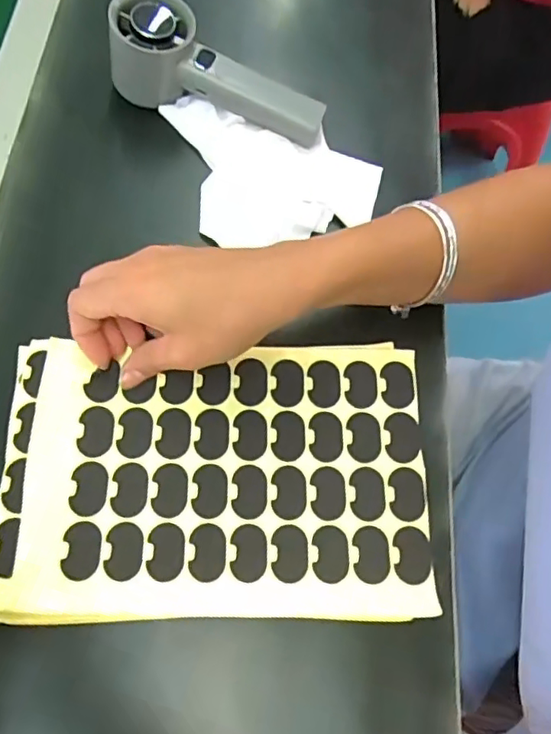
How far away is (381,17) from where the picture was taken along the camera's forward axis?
21.71 inches

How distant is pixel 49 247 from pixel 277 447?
190 millimetres

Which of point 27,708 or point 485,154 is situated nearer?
point 27,708

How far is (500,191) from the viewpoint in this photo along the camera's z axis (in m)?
0.343

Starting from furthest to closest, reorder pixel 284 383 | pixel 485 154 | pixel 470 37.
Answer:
pixel 485 154 > pixel 470 37 > pixel 284 383

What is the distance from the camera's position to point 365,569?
0.324m

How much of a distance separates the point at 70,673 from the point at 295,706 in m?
0.126

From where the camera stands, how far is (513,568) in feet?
1.197

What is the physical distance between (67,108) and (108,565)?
0.315 metres

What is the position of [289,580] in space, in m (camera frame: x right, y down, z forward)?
(0.007, 0.113, 0.318)

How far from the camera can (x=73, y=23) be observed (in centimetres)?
43.5

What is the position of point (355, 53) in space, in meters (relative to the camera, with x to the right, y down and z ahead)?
(0.073, -0.286, 0.537)

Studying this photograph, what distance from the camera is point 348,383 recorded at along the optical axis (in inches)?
14.18

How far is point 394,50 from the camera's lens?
550 mm

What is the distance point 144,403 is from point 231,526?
0.086 m

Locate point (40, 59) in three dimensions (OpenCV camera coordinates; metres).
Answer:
(-0.174, -0.228, 0.434)

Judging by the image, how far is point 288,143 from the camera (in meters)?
0.424

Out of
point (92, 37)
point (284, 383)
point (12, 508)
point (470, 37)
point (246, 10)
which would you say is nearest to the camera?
point (12, 508)

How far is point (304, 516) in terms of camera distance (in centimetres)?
33.2

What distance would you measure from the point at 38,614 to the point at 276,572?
0.398ft

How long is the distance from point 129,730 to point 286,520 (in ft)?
0.476

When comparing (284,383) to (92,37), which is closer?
(284,383)

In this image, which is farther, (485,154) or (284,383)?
(485,154)
